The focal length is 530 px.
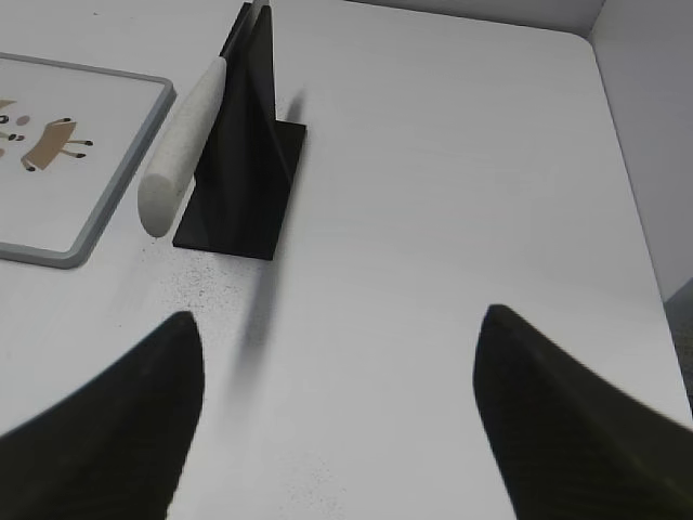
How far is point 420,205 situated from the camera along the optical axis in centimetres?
45.7

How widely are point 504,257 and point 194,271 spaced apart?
0.801ft

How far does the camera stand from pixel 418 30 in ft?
2.016

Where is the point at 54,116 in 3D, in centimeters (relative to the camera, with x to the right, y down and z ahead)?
(-26.3, -11.0, 47.9)

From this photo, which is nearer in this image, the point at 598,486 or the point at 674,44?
the point at 598,486

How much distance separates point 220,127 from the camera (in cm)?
32.9

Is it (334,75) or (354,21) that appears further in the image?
(354,21)

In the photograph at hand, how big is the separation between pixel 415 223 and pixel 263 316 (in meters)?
0.149

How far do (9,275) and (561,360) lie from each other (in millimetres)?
409

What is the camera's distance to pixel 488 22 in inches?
25.15

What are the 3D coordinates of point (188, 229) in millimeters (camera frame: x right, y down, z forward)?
(-126, -9, 419)

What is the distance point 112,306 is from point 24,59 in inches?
11.98

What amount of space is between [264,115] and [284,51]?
20.7 cm

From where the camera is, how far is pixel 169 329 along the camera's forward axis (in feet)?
0.342

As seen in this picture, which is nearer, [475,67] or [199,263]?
[199,263]

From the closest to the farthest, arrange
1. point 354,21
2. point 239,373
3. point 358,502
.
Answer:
point 358,502, point 239,373, point 354,21

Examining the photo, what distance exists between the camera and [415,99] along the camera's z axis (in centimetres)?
54.3

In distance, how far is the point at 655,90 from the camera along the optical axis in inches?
18.99

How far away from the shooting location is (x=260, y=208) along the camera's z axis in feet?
1.435

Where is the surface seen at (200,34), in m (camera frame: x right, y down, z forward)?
(-0.159, -0.222, 0.576)

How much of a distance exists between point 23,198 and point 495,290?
14.83 inches

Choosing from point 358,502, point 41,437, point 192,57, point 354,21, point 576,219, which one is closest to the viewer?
point 41,437

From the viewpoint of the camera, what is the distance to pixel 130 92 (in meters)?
0.505
